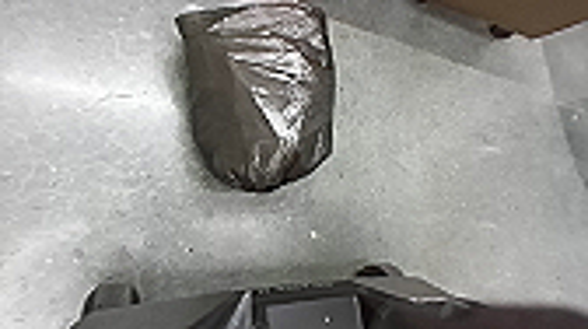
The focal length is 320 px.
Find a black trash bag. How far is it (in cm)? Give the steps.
Position in the image: (260, 57)
Edges: (193, 107), (335, 85)
Apparent span = √((335 - 193)² + (107 - 85)²) = 144 px
True span ≈ 26.9 cm
Depth = focal length × true span / apparent span = 320 × 26.9 / 144 = 59.8 cm
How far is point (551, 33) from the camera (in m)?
1.173
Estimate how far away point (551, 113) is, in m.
1.464
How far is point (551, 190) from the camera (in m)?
1.377
